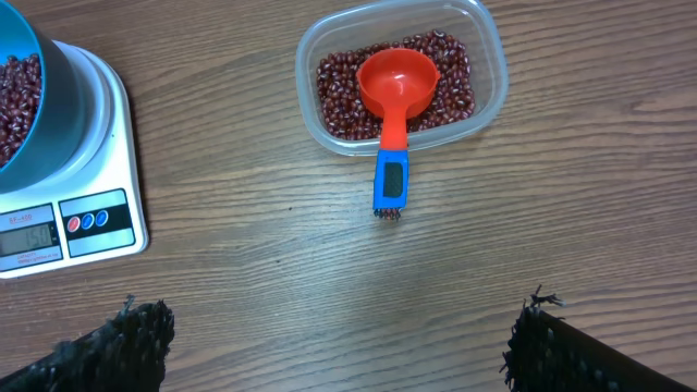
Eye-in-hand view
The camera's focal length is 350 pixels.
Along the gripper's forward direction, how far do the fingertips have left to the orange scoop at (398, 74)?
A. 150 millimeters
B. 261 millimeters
B
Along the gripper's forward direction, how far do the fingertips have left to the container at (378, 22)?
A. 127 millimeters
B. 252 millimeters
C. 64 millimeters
B
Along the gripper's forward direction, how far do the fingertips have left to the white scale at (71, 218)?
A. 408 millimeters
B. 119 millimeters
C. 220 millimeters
C
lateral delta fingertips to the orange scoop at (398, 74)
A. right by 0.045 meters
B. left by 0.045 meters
A
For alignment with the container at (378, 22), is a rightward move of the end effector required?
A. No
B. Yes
B
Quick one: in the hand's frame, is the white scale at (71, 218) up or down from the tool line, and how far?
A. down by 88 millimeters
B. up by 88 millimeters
A
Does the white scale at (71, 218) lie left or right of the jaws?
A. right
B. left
B
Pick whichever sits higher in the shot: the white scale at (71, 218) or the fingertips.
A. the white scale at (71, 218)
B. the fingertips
A
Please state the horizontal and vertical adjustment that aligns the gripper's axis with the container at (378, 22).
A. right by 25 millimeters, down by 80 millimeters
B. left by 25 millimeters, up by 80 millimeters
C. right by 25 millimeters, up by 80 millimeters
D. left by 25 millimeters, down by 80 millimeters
C
